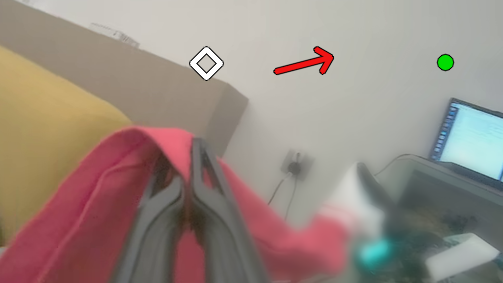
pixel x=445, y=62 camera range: 4 ft
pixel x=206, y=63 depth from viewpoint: 4 ft
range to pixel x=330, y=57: 4 ft
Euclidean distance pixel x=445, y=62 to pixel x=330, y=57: 1 ft
